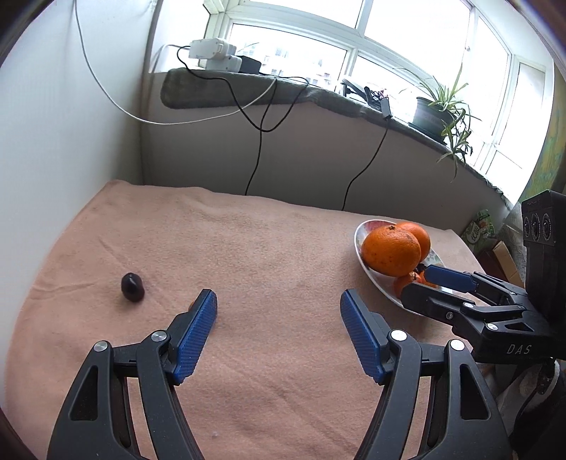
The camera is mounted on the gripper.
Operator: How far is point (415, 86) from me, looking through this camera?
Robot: 946 mm
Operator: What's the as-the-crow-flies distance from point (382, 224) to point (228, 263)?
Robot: 244 mm
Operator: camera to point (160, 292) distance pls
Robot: 185 mm
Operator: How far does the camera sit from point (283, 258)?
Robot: 257 mm
